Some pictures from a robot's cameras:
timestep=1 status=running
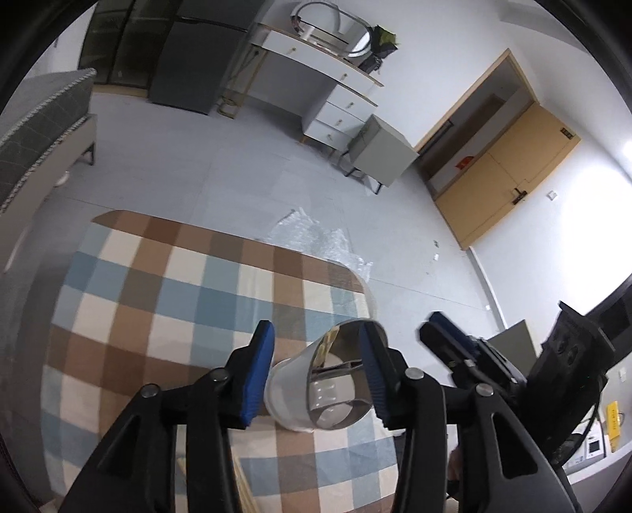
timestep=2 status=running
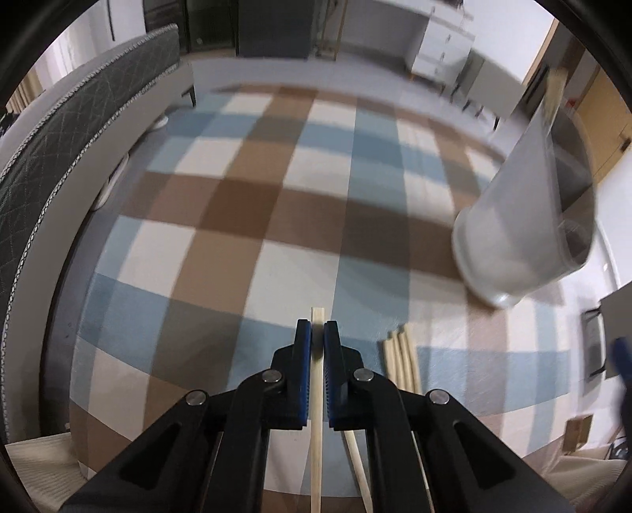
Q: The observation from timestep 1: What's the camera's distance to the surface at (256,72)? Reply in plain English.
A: That's 1320 mm.
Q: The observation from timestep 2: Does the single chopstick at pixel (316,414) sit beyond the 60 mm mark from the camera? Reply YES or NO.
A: YES
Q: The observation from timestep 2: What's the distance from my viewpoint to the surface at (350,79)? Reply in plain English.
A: Close to 1098 mm.
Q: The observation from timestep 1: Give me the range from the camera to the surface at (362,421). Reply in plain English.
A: 364 mm or so.
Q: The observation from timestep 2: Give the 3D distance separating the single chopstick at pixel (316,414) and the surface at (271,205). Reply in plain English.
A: That's roughly 181 mm.
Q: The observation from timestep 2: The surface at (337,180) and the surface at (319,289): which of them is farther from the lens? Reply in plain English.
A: The surface at (337,180), by depth.
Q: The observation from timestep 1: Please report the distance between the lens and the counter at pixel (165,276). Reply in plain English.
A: Around 328 mm.
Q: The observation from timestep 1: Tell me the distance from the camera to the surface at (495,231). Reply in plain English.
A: Roughly 2160 mm from the viewpoint.
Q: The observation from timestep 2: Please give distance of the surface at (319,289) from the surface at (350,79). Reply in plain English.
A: approx 1464 mm
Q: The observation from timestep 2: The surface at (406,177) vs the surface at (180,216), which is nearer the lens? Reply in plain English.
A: The surface at (180,216) is the nearer one.
